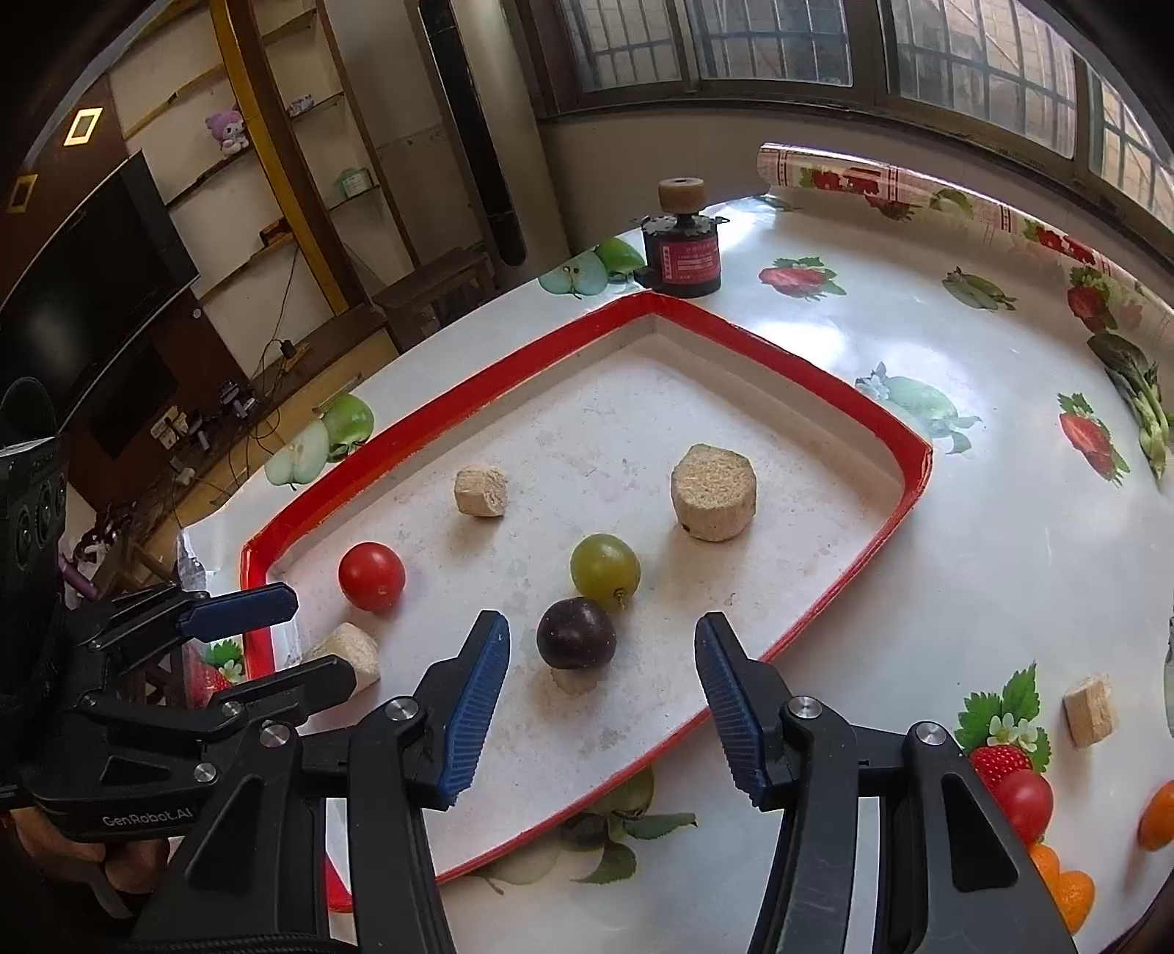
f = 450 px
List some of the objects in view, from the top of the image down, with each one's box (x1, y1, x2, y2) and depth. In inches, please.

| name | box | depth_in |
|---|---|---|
| white red-rimmed tray | [241, 292, 932, 880] | 7.8 |
| beige cork piece | [671, 444, 756, 542] | 6.5 |
| beige cork piece | [454, 467, 508, 517] | 7.8 |
| green grape | [570, 534, 641, 608] | 6.3 |
| red cherry tomato | [338, 542, 406, 612] | 6.9 |
| dark purple grape | [536, 597, 616, 669] | 5.8 |

